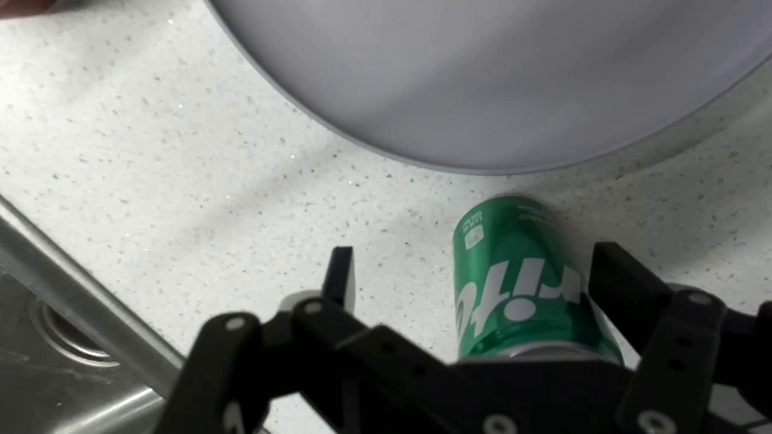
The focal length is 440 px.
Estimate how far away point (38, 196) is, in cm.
24.8
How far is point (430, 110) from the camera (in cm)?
20.5
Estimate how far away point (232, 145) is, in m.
0.225
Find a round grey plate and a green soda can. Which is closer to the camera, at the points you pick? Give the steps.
Round grey plate: at (484, 86), depth ≈ 19.9 cm
Green soda can: at (529, 315), depth ≈ 14.8 cm
Compare the depths: 14.8 < 19.9
Closer: green soda can
